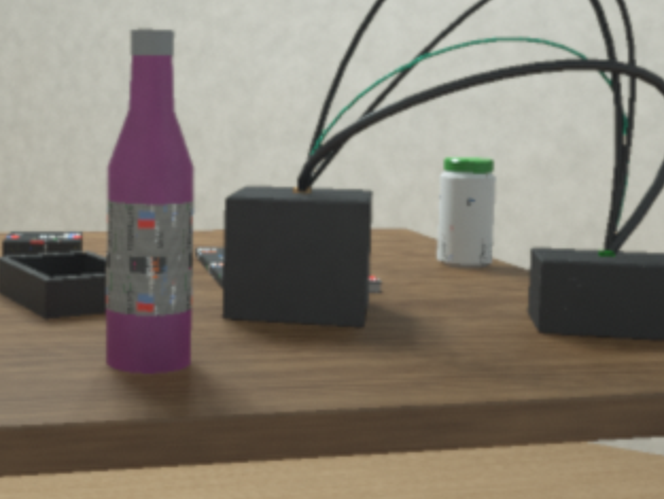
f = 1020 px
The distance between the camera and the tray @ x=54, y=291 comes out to 83 cm.
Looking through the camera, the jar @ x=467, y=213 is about 115 cm away.
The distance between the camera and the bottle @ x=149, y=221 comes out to 67 cm.
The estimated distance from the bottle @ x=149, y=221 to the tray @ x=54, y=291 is 20 cm.
